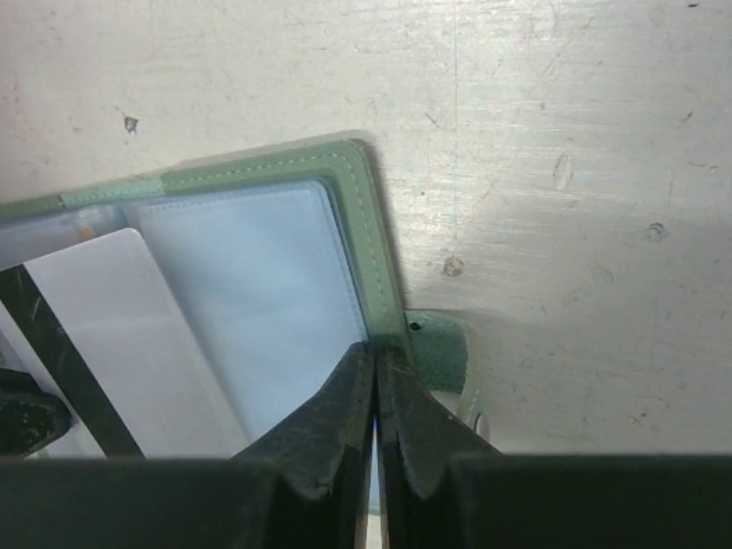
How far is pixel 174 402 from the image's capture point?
179 millimetres

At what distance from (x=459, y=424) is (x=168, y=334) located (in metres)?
0.107

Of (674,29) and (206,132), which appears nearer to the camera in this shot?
(674,29)

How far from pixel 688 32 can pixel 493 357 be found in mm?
77

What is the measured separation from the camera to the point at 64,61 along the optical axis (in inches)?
6.49

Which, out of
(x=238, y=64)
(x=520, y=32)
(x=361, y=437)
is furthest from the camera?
(x=238, y=64)

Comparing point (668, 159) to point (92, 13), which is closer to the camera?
point (668, 159)

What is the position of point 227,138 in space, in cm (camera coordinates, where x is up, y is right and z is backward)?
(3.4, -3.4, -15.1)

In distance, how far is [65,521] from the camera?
3.1 cm

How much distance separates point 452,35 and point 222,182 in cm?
6.7

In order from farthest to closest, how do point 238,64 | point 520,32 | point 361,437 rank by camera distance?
1. point 238,64
2. point 520,32
3. point 361,437

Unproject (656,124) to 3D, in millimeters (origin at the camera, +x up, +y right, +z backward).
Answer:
(28, 54, -109)

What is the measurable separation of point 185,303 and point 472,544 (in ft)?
0.493

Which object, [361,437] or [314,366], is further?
[314,366]

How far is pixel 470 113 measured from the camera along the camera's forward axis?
0.124 meters

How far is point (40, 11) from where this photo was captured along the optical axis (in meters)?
0.162

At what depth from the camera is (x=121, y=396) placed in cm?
18.0

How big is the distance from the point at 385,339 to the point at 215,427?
67 millimetres

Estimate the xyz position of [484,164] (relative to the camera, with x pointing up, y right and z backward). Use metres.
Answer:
(0.023, 0.025, -0.126)

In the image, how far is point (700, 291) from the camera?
4.57 inches

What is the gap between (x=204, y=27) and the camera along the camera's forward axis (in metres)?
0.143

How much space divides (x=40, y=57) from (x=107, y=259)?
5.9 cm

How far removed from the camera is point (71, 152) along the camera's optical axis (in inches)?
6.92
